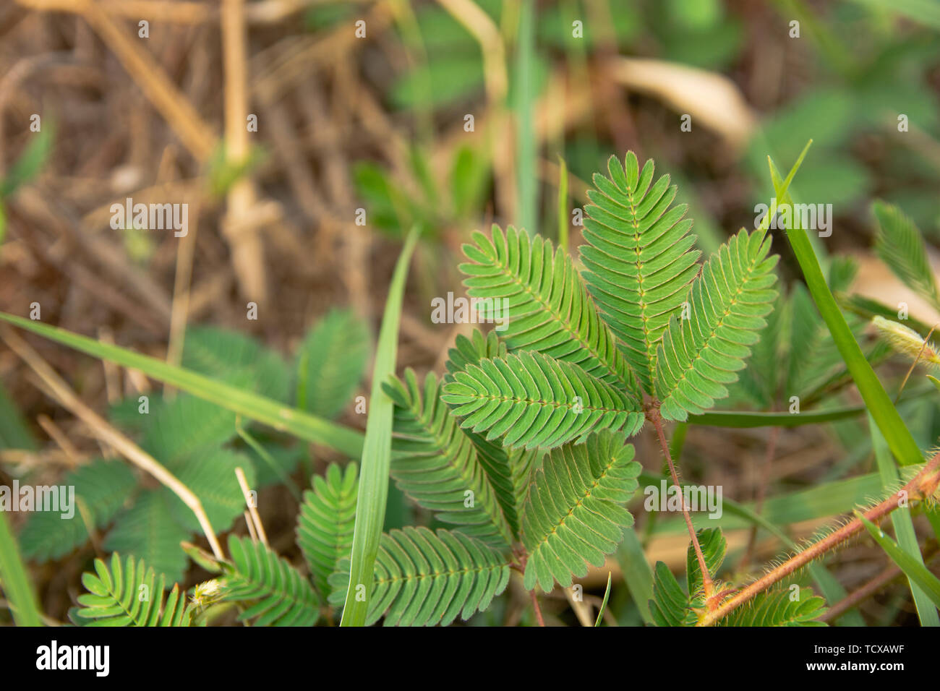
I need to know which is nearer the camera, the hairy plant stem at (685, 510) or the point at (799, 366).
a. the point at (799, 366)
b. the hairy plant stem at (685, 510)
b. the hairy plant stem at (685, 510)
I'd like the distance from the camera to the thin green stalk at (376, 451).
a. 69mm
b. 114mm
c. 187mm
c. 187mm
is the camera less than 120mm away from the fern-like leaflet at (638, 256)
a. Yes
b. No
b. No
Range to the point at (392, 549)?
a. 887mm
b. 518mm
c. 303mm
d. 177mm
d. 177mm
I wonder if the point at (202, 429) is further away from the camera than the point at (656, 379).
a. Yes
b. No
a. Yes
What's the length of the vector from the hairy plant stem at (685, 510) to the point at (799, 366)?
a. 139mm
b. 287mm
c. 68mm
c. 68mm
